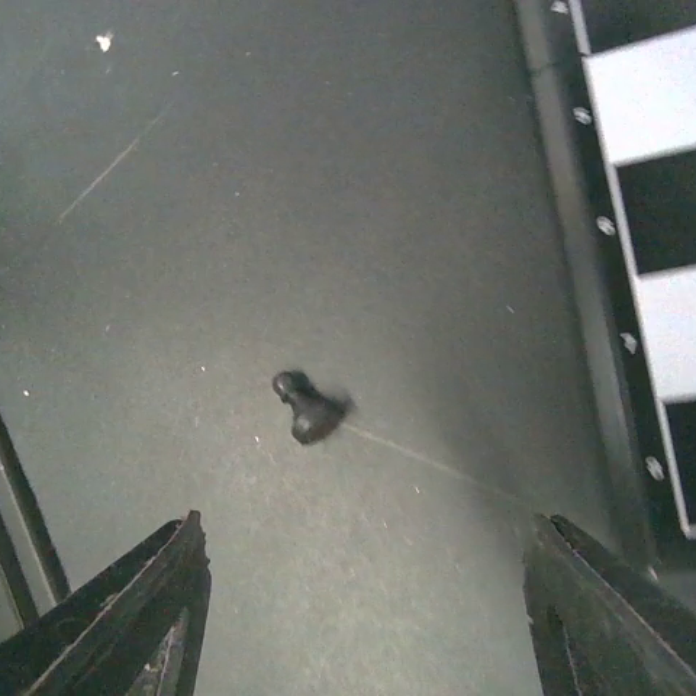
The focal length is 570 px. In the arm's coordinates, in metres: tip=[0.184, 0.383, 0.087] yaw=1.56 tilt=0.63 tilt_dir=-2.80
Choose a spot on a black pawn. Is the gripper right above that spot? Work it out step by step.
Black pawn: at (318, 413)
Spot straight below the gripper: (427, 492)
Gap right in the picture ~ -0.032 m
Gap up in the picture ~ 0.024 m
Picture right, in the arm's axes = (cos(yaw), sin(yaw)) = (cos(1.56), sin(1.56)) = (0.011, 1.000)
Picture up, in the arm's axes = (-sin(yaw), cos(yaw)) = (-1.000, 0.011)
Move = gap right * picture right + gap up * picture up = -0.032 * (0.011, 1.000) + 0.024 * (-1.000, 0.011) = (-0.024, -0.032) m
Target = tip + move = (0.184, 0.383) + (-0.024, -0.032) = (0.160, 0.351) m
Length of the move = sqrt((-0.024)**2 + (-0.032)**2) = 0.040 m
Lined up (within 0.02 m)? 0.040 >= 0.02, so no
